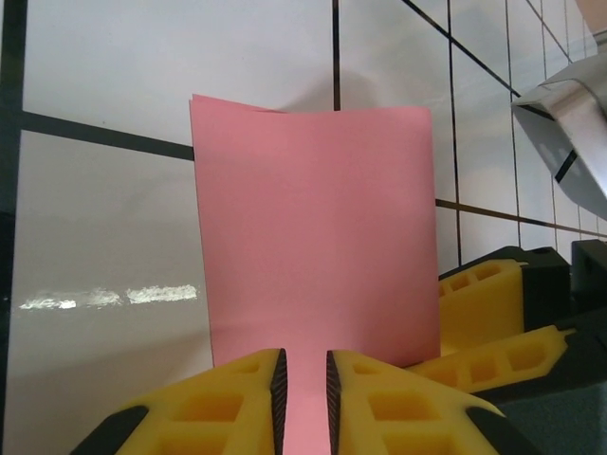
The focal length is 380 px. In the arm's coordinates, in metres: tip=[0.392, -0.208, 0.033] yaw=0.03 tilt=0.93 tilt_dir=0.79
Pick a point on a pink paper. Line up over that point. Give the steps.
Pink paper: pixel (317, 201)
Going straight down, the gripper lands at: (249, 352)
Gap right in the picture: about 0.025 m
Gap up in the picture: about 0.049 m
Picture right, in the arm's axes = (cos(yaw), sin(yaw)) = (cos(0.03), sin(0.03)) = (1.000, 0.030)
Picture up, in the arm's axes = (-sin(yaw), cos(yaw)) = (-0.030, 1.000)
Move = gap right * picture right + gap up * picture up = 0.025 * (1.000, 0.030) + 0.049 * (-0.030, 1.000) = (0.024, 0.050) m
New position = tip + move = (0.392, -0.208) + (0.024, 0.050) = (0.416, -0.158) m
Distance to move = sqrt(0.024^2 + 0.050^2) = 0.055 m
Lined up already (within 0.02 m)? 0.055 >= 0.02, so no
